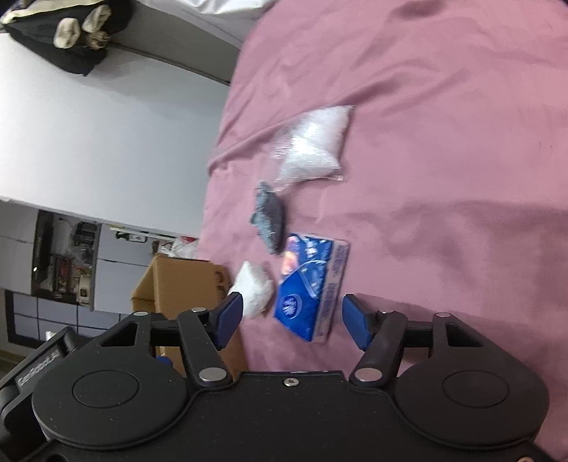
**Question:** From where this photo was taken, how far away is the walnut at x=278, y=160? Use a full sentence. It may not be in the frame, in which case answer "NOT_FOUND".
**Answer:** NOT_FOUND

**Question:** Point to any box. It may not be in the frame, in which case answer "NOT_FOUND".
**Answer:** x=177, y=287

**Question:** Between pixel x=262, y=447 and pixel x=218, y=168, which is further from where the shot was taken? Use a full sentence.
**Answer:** Measured from the camera, the farther of pixel x=218, y=168 and pixel x=262, y=447 is pixel x=218, y=168.

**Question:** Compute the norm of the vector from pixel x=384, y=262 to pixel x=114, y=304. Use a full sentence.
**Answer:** As the crow flies, pixel x=384, y=262 to pixel x=114, y=304 is 2445mm.

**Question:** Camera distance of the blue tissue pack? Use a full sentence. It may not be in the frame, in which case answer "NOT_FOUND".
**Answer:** The blue tissue pack lies at roughly 168mm from the camera.

